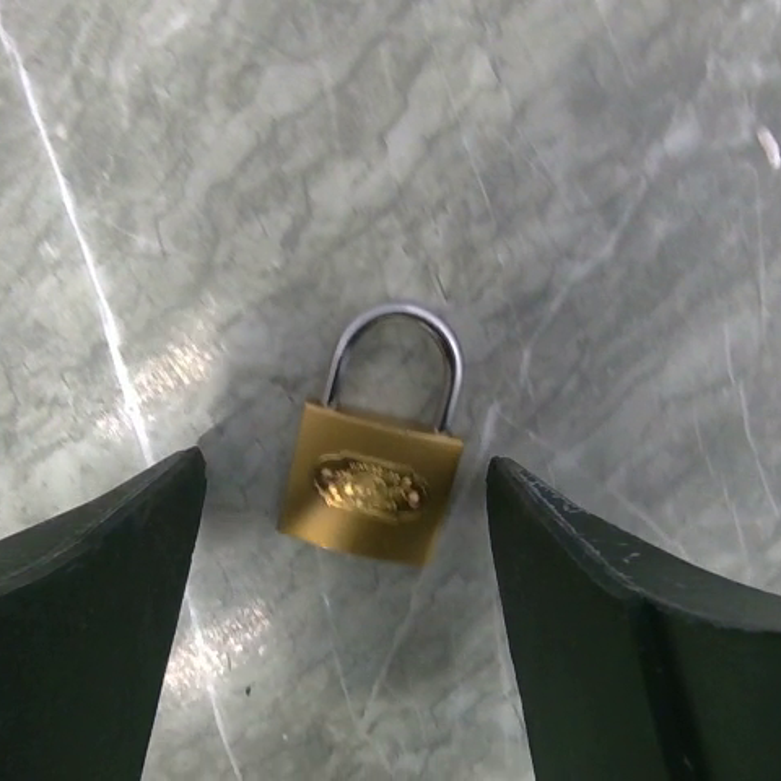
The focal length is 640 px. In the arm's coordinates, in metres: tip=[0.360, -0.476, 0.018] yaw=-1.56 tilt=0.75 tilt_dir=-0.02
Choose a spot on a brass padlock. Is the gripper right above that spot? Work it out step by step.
Brass padlock: at (370, 475)
Spot straight below the gripper: (345, 470)
Offset right in the image: about 0.006 m
Offset up in the image: about 0.001 m
Image right, in the arm's axes = (cos(yaw), sin(yaw)) = (cos(-1.56), sin(-1.56)) = (0.011, -1.000)
Image up, in the arm's axes = (-sin(yaw), cos(yaw)) = (1.000, 0.011)
Move = offset right * image right + offset up * image up = 0.006 * (0.011, -1.000) + 0.001 * (1.000, 0.011) = (0.001, -0.006) m
Target = tip + move = (0.360, -0.476) + (0.001, -0.006) = (0.361, -0.482) m
Length of the move = sqrt(0.001^2 + (-0.006)^2) = 0.006 m
Lined up (within 0.02 m)? 0.006 < 0.02, so yes
